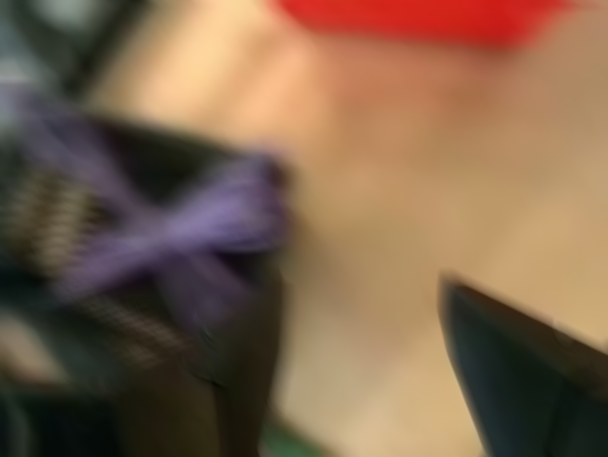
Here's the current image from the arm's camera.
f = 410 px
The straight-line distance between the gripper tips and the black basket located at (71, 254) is 21.1cm.
